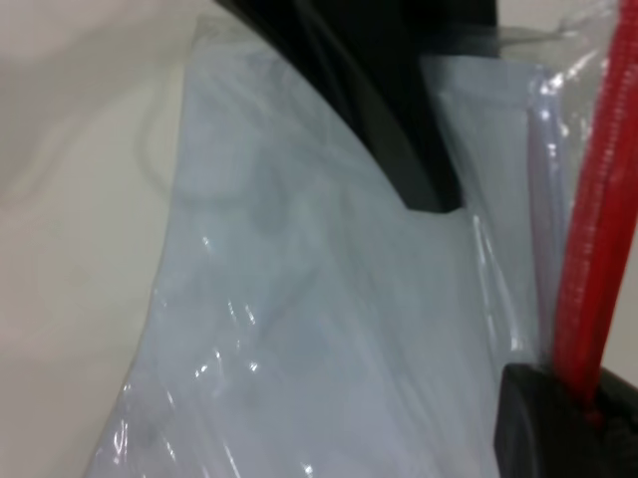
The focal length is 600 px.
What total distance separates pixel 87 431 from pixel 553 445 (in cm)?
25.4

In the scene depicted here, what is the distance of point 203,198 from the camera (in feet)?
1.051

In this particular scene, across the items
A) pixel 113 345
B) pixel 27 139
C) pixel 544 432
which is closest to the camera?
pixel 544 432

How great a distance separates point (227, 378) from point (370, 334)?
71mm

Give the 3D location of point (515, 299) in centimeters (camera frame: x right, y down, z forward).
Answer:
(8.4, 2.3, 25.4)

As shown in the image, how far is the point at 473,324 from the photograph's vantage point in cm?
25.8

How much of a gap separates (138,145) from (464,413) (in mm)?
221

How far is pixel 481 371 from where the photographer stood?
9.94 inches

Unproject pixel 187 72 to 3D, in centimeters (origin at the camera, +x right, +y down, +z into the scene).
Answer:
(-7.1, -9.8, 34.7)

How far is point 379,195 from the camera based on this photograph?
28.7cm

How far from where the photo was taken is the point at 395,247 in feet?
0.915

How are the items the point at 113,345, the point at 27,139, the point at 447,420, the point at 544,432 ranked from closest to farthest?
the point at 544,432
the point at 447,420
the point at 113,345
the point at 27,139

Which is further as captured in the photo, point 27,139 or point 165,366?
point 27,139

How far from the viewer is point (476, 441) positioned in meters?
0.246

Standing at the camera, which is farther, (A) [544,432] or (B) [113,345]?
(B) [113,345]

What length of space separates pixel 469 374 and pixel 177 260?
0.154 metres

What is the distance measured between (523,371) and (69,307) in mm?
259

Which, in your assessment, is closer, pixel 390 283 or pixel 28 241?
pixel 390 283

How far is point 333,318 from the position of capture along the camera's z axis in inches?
11.06

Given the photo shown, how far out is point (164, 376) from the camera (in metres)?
0.294

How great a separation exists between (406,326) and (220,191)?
121mm

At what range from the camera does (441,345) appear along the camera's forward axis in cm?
26.2

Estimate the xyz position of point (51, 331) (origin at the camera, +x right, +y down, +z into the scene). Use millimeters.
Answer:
(-135, 45, 316)
